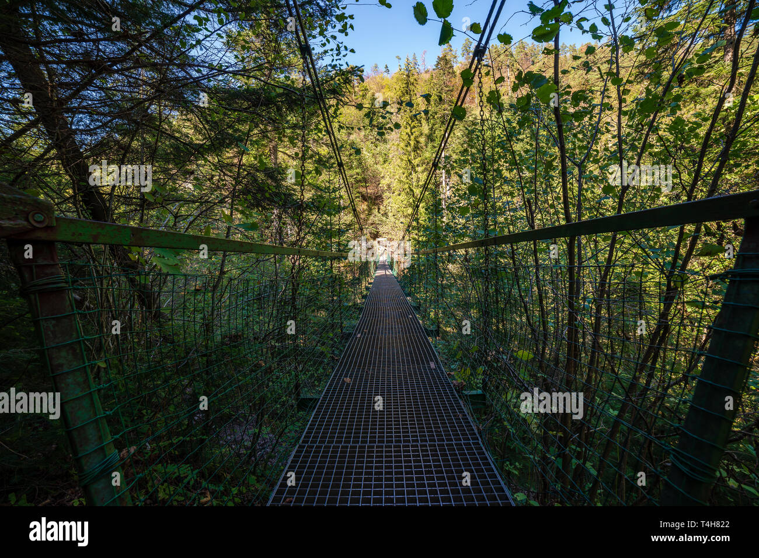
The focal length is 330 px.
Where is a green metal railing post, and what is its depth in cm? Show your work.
Pixel: (69, 368)
Edge pixels: (30, 241), (110, 502)
Size in the image = sqrt((110 - 30)^2 + (502 - 241)^2) = 273 px
True size: about 88.3 cm
Distance from the camera = focal length * true size / size in the image = 330 * 88.3 / 273 = 106.7 cm
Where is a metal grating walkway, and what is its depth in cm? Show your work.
Pixel: (394, 432)
Edge pixels: (382, 262), (394, 502)
Size in the image = sqrt((394 - 382)^2 + (502 - 262)^2) = 240 px
True size: about 169.9 cm
Distance from the camera = focal length * true size / size in the image = 330 * 169.9 / 240 = 233.6 cm
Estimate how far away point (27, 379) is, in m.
2.263
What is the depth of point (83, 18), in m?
2.014
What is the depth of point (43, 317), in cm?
105.0
